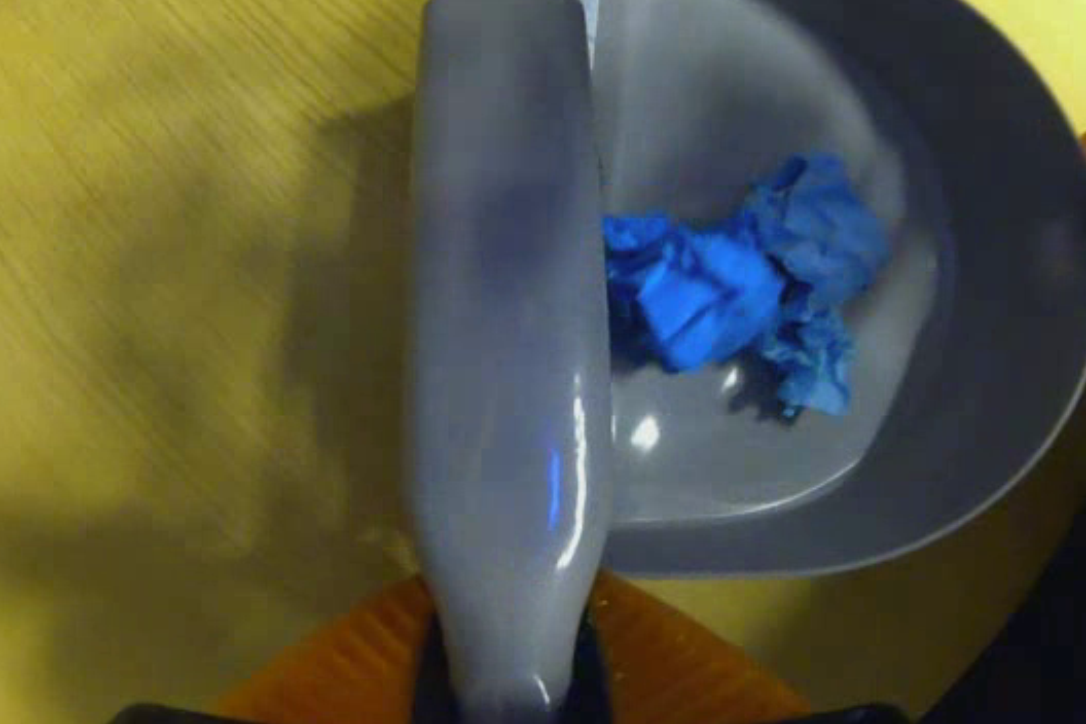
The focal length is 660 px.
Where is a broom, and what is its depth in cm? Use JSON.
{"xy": [509, 309], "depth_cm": 11.9}
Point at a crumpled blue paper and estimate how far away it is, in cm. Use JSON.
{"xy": [739, 286], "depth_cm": 16.3}
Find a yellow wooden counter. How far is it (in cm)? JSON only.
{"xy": [19, 309], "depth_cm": 16.0}
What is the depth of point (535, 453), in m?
0.112
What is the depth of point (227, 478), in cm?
16.5
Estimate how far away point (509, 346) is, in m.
0.117
